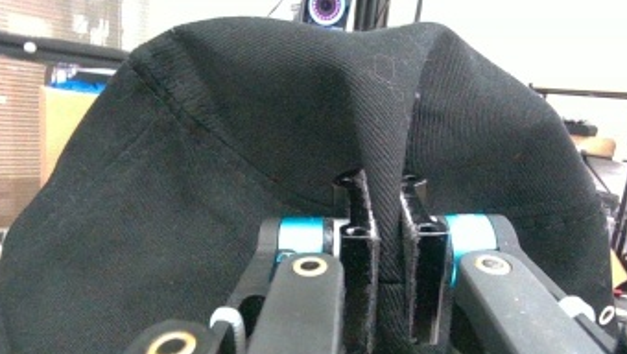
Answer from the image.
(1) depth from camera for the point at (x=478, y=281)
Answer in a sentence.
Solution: The point at (x=478, y=281) sits about 0.07 meters away.
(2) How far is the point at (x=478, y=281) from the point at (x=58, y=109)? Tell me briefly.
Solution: Roughly 1.74 meters in a straight line.
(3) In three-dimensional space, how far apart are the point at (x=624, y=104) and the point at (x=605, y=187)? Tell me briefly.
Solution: roughly 0.56 meters
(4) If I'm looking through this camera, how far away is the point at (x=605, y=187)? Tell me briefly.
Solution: Maybe 2.62 meters.
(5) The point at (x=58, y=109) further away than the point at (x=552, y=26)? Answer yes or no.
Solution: No
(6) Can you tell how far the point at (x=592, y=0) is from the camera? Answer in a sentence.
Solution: I'd estimate 2.67 meters.
